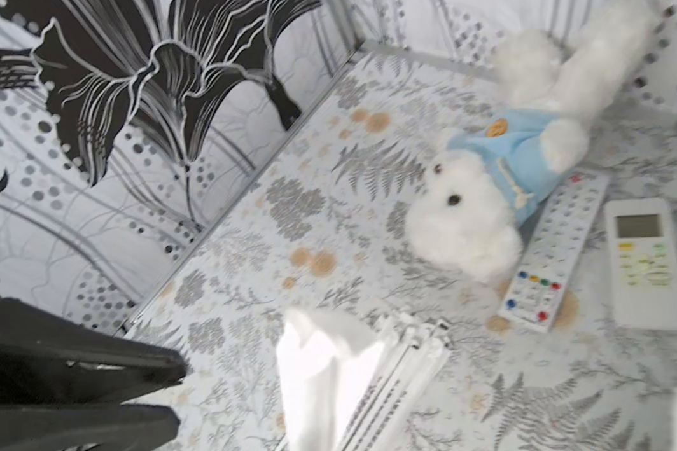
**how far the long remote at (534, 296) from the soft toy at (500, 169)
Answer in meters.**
Around 0.125 m

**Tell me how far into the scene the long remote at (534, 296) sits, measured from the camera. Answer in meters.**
Around 0.435 m

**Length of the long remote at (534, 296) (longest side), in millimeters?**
Around 176 mm

